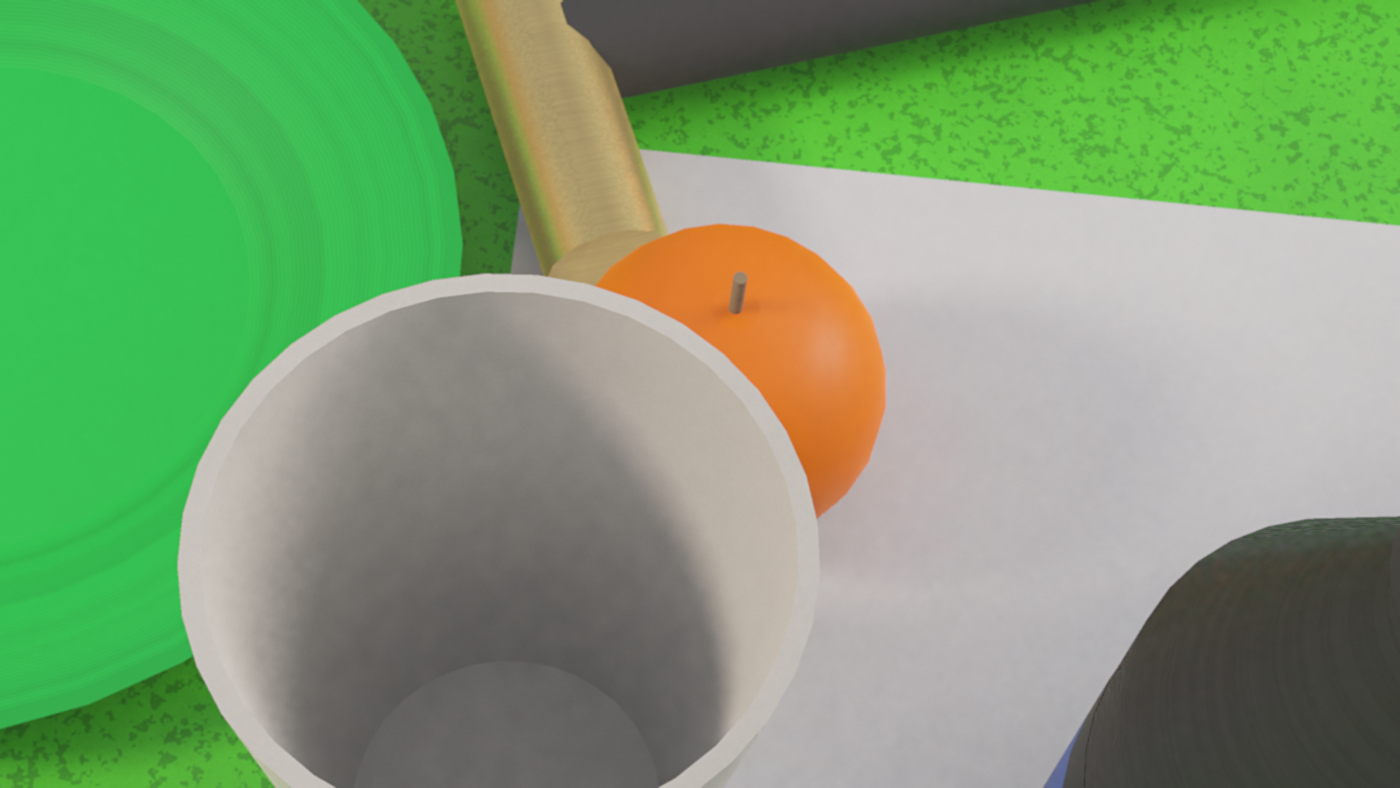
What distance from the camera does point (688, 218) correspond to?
467 mm

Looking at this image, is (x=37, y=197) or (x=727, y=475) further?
(x=37, y=197)

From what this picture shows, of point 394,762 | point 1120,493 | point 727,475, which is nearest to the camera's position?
point 727,475

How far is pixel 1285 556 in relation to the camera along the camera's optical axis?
261 mm

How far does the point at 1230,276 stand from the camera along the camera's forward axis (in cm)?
46.9

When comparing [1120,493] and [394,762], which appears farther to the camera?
[1120,493]

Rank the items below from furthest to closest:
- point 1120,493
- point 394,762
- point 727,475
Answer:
point 1120,493 > point 394,762 > point 727,475

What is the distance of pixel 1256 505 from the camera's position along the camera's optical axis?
0.44 m

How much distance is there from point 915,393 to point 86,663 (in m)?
0.17

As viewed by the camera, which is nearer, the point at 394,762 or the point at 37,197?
the point at 394,762

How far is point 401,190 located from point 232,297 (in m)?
0.04

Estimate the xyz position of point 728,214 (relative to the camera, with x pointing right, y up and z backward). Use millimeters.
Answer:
(6, 38, -468)

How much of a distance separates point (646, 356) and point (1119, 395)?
0.16 meters

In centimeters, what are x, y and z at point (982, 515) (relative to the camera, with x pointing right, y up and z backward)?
(5.6, -2.4, -43.8)

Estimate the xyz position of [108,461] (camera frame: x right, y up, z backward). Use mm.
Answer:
(-114, -13, -428)

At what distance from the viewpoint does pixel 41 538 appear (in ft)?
1.37

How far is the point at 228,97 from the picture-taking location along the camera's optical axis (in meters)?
0.47

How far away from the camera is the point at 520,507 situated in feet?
1.21

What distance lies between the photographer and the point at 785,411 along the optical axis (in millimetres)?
388

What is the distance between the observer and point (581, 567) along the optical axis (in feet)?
1.25

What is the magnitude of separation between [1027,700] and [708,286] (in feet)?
0.33

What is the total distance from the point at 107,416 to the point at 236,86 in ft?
0.26
